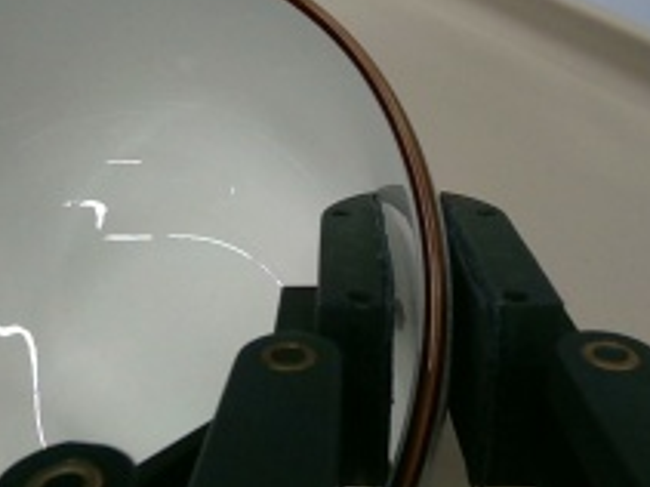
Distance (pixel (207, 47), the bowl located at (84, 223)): 0.055 meters.
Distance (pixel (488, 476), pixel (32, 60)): 0.100 meters.
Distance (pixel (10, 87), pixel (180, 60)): 0.033 meters.
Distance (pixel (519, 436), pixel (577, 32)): 0.097 meters.
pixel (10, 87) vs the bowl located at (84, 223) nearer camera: Pixel (10, 87).
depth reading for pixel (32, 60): 0.117 meters.
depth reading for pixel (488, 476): 0.076 meters.
